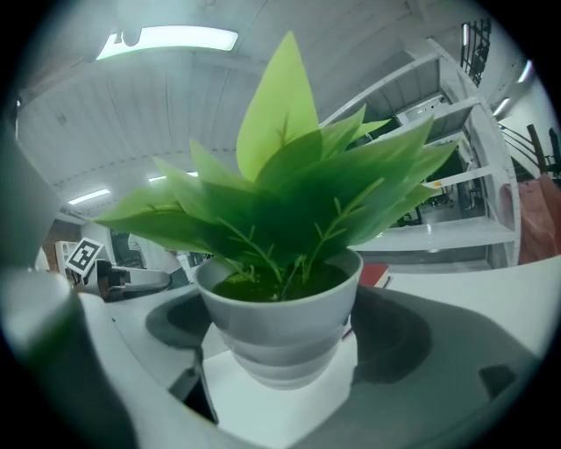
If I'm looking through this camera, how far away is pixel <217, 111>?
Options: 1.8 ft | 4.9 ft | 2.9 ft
4.9 ft
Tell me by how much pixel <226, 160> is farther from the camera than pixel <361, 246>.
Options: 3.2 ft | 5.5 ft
5.5 ft
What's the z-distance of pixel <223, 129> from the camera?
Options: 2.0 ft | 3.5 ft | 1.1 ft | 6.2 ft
6.2 ft
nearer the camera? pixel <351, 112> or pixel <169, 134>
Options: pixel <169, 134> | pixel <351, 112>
pixel <351, 112>
